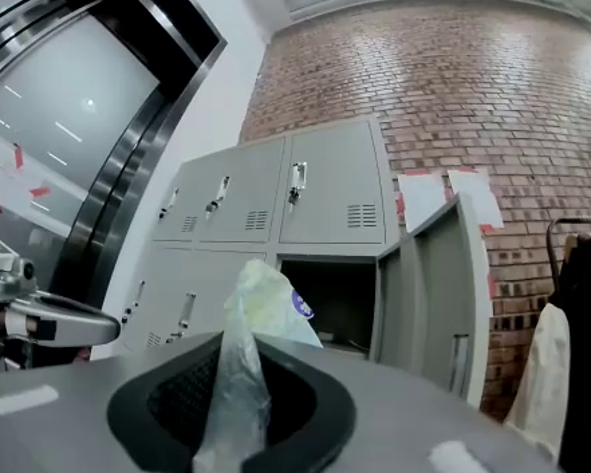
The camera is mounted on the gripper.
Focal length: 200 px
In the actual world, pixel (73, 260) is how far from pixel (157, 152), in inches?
~25.1 inches
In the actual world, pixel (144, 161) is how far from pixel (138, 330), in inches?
~28.4 inches
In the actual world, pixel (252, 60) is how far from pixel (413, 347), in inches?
~99.3 inches
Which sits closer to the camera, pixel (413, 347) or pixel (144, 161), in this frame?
Closer: pixel (413, 347)
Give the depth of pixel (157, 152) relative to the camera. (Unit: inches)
The camera is 30.2 inches from pixel (157, 152).
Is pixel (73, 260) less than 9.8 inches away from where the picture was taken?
No
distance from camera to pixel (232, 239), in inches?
Around 23.2 inches.
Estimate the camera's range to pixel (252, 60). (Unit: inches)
That's 66.9 inches.
